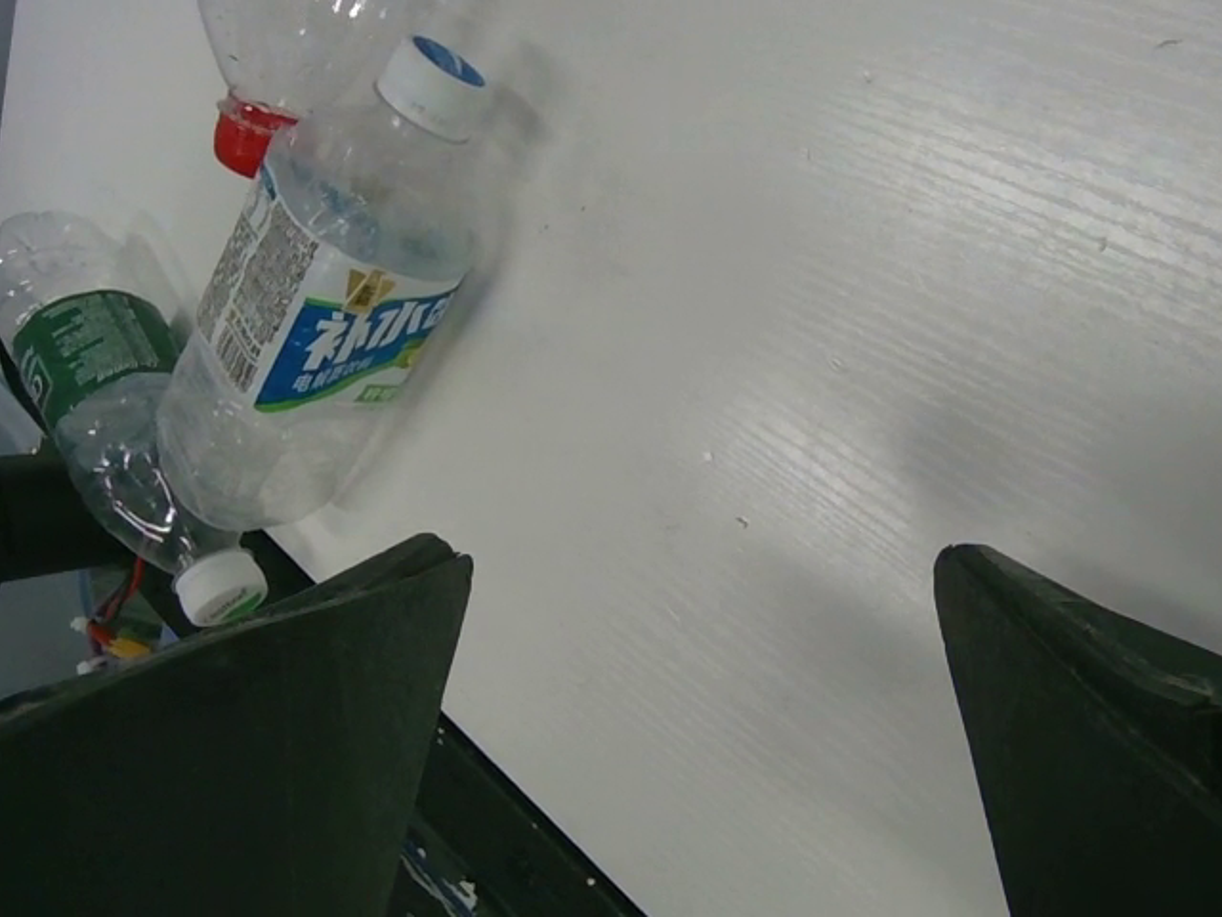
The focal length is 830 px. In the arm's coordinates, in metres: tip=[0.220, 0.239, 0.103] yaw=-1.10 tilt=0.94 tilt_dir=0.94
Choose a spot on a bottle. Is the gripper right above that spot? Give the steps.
Bottle: pixel (344, 262)
Going straight down, the gripper lands at: (882, 501)
Gap right in the image ≈ -0.151 m
Gap up in the image ≈ 0.070 m
Image right, in the arm's axes = (cos(yaw), sin(yaw)) = (cos(-1.10), sin(-1.10)) = (0.454, -0.891)
Image up, in the arm's axes = (-sin(yaw), cos(yaw)) = (0.891, 0.454)
Move = gap right × image right + gap up × image up = -0.151 × (0.454, -0.891) + 0.070 × (0.891, 0.454) = (-0.006, 0.166) m
Target = tip + move = (0.220, 0.239) + (-0.006, 0.166) = (0.214, 0.405) m
Distance to move = √((-0.006)² + 0.166²) = 0.166 m
Lined up (within 0.02 m)? 0.166 ≥ 0.02, so no
